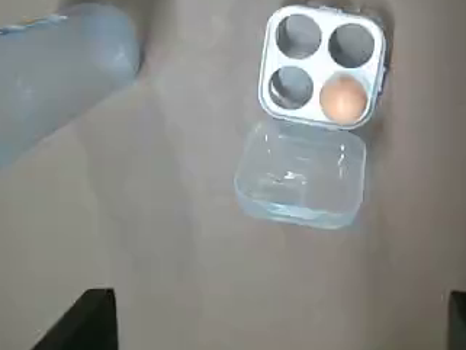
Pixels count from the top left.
Depth reading at the whole egg carton at x=325, y=61 (centimeters)?
=> 49.8
how much do we translate the arm in the plane perpendicular to the gripper's axis to target the whole egg carton at x=325, y=61
[centimeters] Positive means left and down.
=> -1.1, -5.5
